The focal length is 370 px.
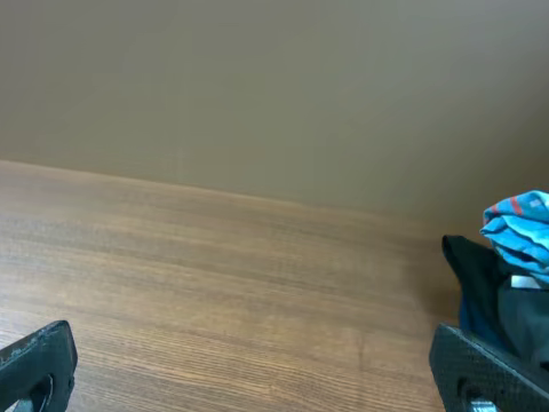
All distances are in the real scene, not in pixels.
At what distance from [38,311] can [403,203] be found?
526mm

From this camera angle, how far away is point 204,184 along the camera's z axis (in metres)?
0.646

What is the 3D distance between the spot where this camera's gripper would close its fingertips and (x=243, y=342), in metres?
0.262

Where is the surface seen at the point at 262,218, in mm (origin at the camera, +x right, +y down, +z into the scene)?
(-19, 18, 570)

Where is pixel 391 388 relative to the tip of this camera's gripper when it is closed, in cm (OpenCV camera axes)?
(10.2, 11.8, 21.8)

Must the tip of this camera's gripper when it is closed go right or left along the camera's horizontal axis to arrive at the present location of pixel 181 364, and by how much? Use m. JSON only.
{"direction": "left", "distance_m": 0.075}

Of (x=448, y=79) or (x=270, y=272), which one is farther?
(x=448, y=79)

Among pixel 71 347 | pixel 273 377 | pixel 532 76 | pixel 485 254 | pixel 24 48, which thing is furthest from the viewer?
pixel 24 48

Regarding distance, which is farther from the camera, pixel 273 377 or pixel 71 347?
pixel 273 377

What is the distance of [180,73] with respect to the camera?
1.861ft

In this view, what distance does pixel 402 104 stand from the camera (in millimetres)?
549

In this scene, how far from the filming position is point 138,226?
508mm

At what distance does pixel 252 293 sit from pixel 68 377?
1.055 feet

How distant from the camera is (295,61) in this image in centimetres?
53.9

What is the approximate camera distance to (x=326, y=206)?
2.065 ft

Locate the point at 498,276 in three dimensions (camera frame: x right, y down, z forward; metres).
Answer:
(0.224, 0.071, 0.378)

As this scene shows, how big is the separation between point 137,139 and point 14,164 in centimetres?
24.6

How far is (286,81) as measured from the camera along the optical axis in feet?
1.818

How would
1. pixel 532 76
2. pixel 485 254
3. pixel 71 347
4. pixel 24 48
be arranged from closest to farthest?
pixel 71 347 → pixel 485 254 → pixel 532 76 → pixel 24 48

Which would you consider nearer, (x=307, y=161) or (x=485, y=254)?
(x=485, y=254)

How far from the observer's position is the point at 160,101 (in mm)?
589

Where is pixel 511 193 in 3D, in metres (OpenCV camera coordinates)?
(0.371, -0.019, 0.588)

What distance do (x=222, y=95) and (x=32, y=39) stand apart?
0.317 meters

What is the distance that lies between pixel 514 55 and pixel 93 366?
24.04 inches

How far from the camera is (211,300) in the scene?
0.387m

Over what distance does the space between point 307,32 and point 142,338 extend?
0.442m

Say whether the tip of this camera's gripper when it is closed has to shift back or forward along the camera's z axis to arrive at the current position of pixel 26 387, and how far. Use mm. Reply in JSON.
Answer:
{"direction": "back", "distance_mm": 22}
